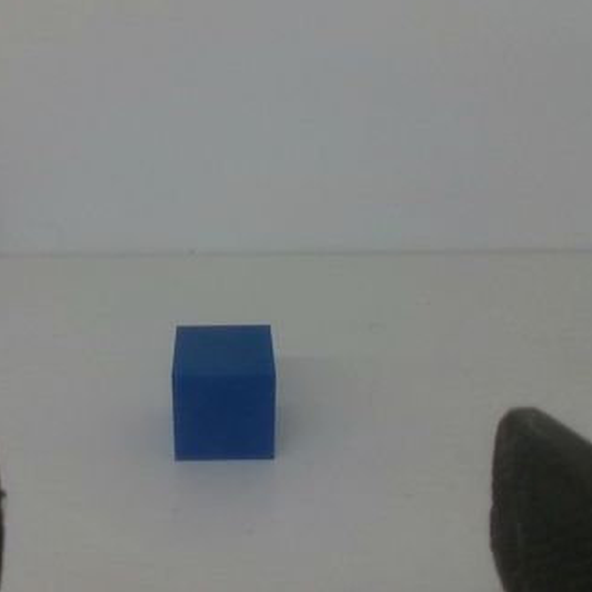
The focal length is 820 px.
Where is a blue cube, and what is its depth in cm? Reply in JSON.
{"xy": [224, 358], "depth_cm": 41.4}
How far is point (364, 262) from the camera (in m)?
0.64
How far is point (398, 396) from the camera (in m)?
0.47
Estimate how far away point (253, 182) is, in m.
0.63
